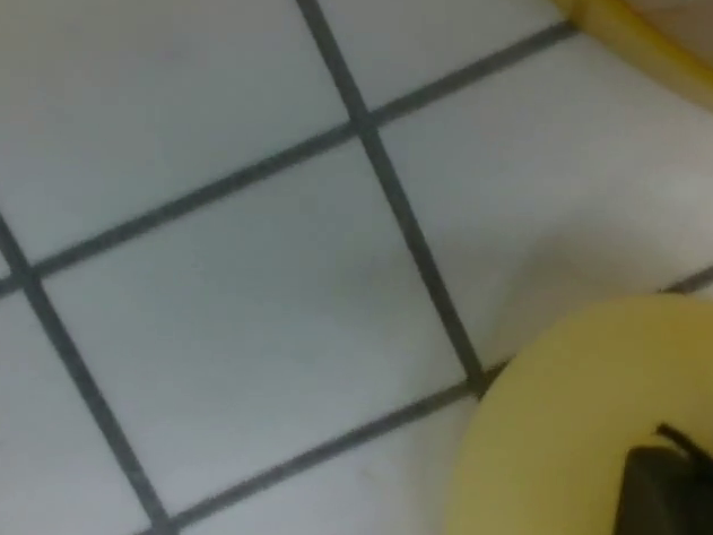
sensor-to-point at [114, 290] distance ... 133 mm
the point at [530, 89] camera distance ... 137 mm
estimated 3D distance, the point at [681, 33] to the point at [478, 184] ... 31 mm
the point at [114, 290] to the point at [311, 86] straight line ... 37 mm
distance the point at [530, 89] to the point at [176, 423] ... 65 mm
depth of the point at [529, 373] ... 128 mm
